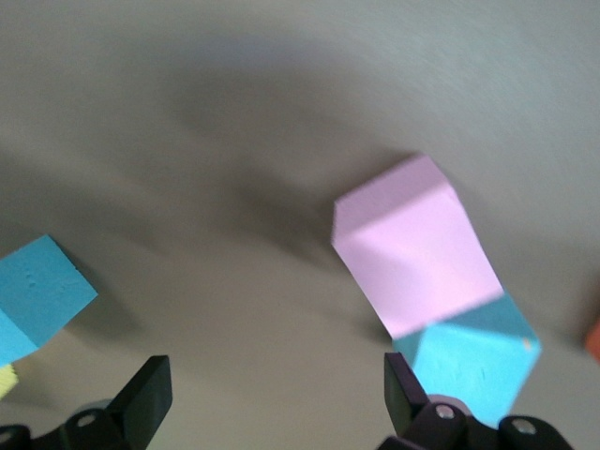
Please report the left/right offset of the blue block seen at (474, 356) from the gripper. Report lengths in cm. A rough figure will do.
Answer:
Around 10cm to the right.
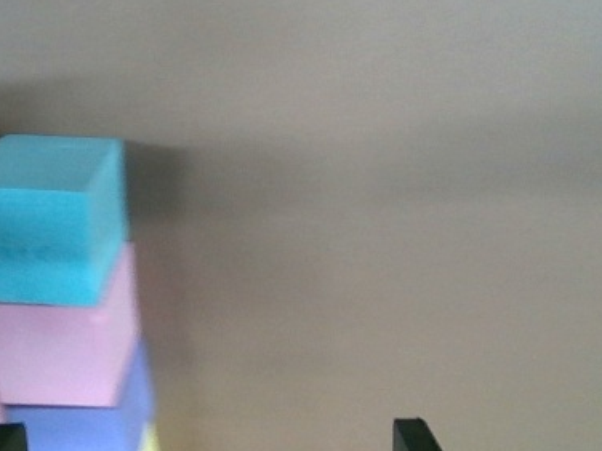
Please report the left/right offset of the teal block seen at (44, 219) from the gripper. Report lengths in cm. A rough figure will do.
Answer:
Around 8cm to the left.
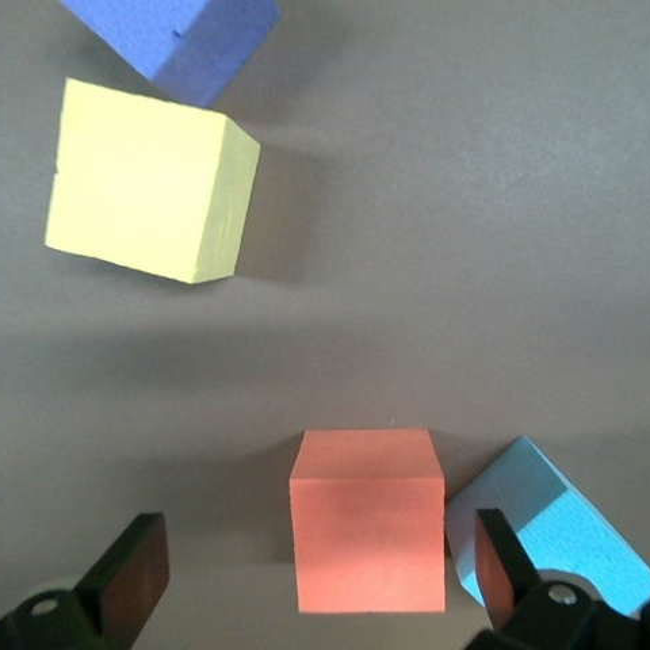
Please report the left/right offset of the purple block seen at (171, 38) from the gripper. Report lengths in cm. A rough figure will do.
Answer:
Around 5cm to the left.
